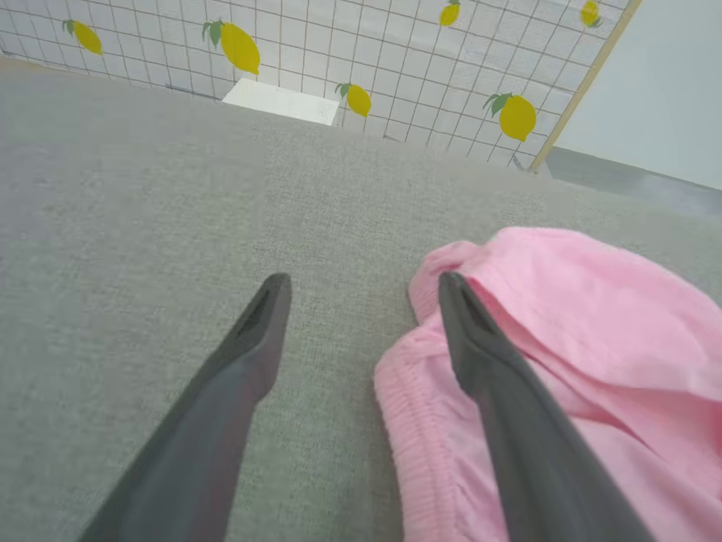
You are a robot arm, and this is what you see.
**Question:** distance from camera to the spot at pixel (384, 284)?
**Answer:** It's 8.2 inches away.

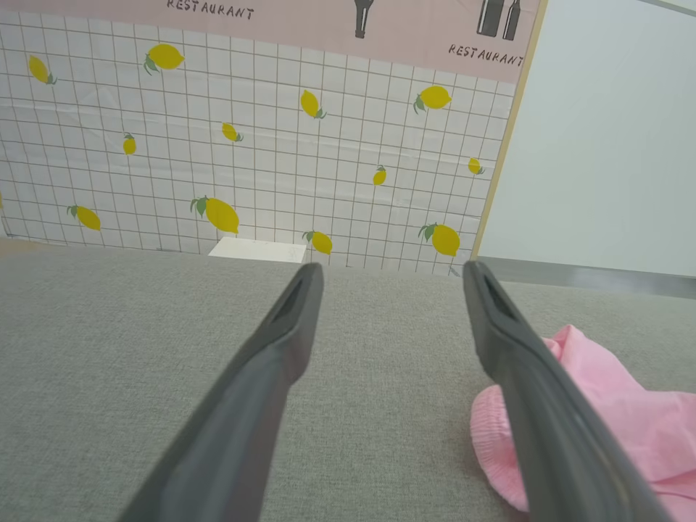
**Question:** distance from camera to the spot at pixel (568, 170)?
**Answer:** It's 38.0 inches away.

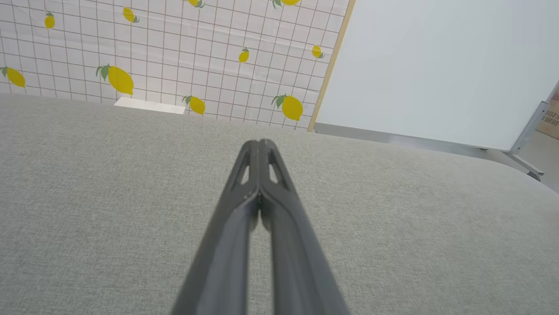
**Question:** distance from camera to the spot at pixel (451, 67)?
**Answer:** It's 44.8 inches away.

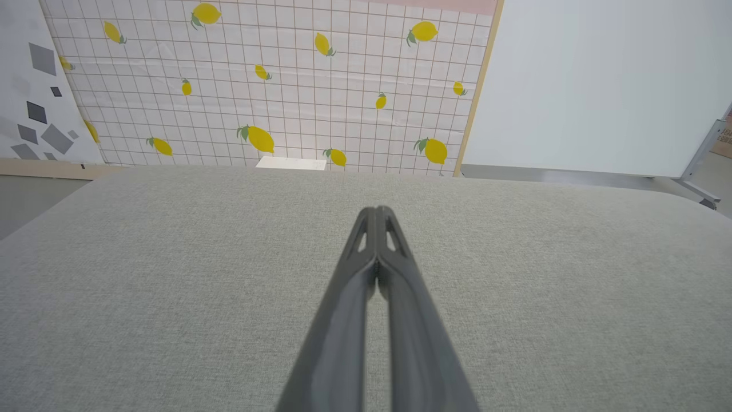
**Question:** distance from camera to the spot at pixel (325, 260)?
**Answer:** It's 10.6 inches away.

